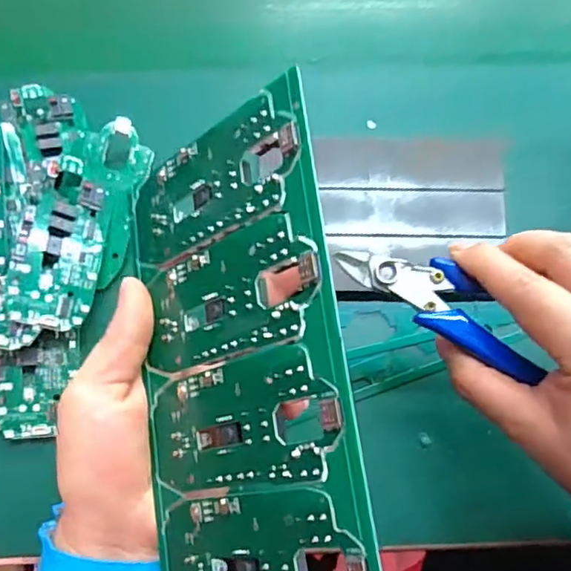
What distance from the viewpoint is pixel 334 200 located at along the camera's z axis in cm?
35.1

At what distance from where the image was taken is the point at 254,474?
0.198 metres

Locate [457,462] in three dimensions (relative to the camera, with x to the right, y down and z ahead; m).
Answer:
(0.097, 0.101, 0.314)

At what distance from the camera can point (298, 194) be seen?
0.203 metres

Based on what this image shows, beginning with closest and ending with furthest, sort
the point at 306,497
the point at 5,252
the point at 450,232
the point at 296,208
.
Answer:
the point at 306,497 → the point at 296,208 → the point at 5,252 → the point at 450,232

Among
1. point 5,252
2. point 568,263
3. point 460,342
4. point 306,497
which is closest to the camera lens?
point 306,497

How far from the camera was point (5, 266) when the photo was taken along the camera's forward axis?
0.308 m

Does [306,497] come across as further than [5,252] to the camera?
No

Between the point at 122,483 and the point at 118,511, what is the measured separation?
1.3 centimetres

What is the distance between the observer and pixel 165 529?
0.228m

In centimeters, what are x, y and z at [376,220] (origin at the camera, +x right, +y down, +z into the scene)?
(5.5, -3.7, 34.9)

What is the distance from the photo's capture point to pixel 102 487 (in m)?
0.226

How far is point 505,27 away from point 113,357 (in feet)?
1.142

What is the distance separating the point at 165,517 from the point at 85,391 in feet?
0.202

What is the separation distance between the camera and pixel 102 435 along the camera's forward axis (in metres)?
0.225

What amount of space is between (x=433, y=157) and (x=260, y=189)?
0.186 meters

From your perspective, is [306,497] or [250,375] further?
[250,375]

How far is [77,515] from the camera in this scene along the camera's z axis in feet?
0.750

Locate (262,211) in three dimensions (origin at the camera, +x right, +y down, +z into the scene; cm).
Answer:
(-0.8, -2.6, 21.4)

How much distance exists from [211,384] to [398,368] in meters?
0.145

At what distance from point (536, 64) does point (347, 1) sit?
0.447 feet

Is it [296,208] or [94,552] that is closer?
[296,208]

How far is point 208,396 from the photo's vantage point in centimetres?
22.0
